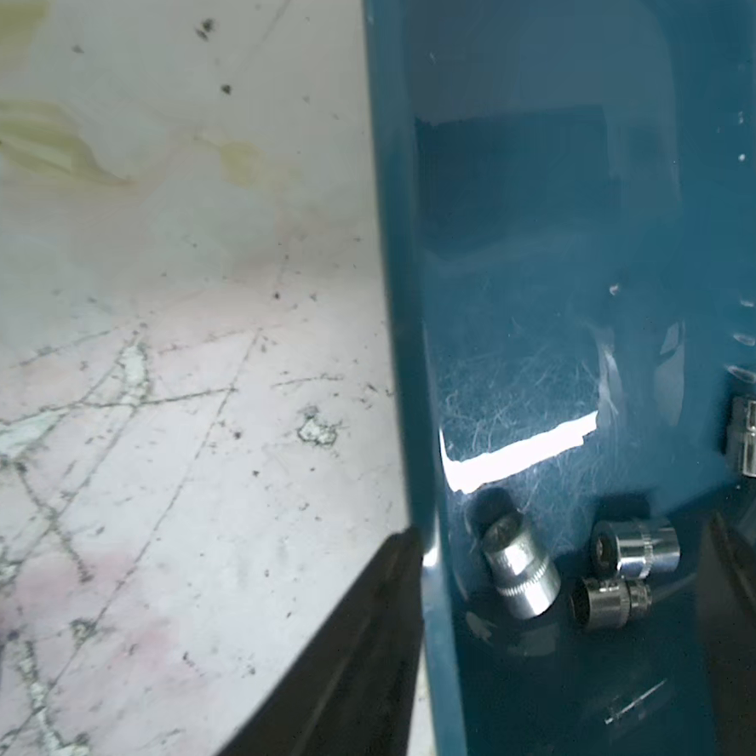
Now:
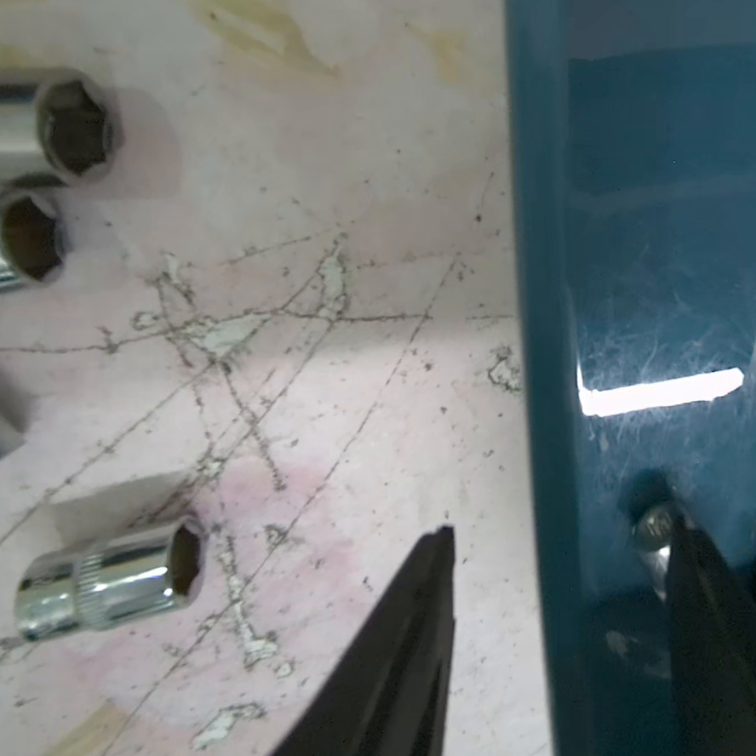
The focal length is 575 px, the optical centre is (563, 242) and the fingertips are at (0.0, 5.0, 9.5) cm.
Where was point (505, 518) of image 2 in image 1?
[325, 566]
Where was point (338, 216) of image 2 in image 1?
[136, 309]
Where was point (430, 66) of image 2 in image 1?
[221, 171]
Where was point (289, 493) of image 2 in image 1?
[95, 583]
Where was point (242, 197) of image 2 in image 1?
[33, 301]
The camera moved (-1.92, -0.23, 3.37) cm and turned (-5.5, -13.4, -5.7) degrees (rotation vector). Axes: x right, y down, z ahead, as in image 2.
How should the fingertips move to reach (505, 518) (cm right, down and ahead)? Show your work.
Same point in image 1: (325, 566)
Lens distortion: small
With the camera's turn undone = (325, 566) rotated by (5.5, 13.4, 5.7) degrees = (453, 462)
Disparity in y = 462 - 518 = -56 px
Pixels from centre = 462 - 242 = 220 px
Depth = (focal length * move down - pixels from centre * move ahead) / disparity = (575 * (-0.23) - 220 * 3.37) / (-56) = (-132.25 - 741.4) / (-56) = -873.65 / (-56) = 15.6 cm
Right of the camera ~ -1.6 cm
Down from the camera ~ 7.0 cm
From the fingertips = (right, down, depth) - fingertips = (-1.6, 7.0, 15.6) - (0.0, 5.0, 9.5) = (-1.6, 2.0, 6.1) cm
Is that point where the fingertips would close? no
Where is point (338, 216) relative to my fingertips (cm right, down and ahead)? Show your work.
Same point in image 1: (136, 309)
Lens distortion: small
With the camera's turn undone = (136, 309) rotated by (5.5, 13.4, 5.7) degrees = (316, 217)
Disparity in x = 316 - 338 = -22 px
Pixels from centre = 316 - 563 = -247 px
Depth = (focal length * move right - pixels from centre * move ahead) / disparity = (575 * (-1.92) - (-247) * 3.37) / (-22) = (-1104 - (-832.39)) / (-22) = -271.61 / (-22) = 12.3 cm
Right of the camera = (x - centre x) * depth / focal length = (338 - 563) * 12.3 / 575 = -4.8 cm
Down from the camera = (y - centre y) * depth / focal length = (216 - 242) * 12.3 / 575 = -0.6 cm
From the fingertips = (right, down, depth) - fingertips = (-4.8, -0.6, 12.3) - (0.0, 5.0, 9.5) = (-4.8, -5.6, 2.8) cm
Is that point where the fingertips would close? no
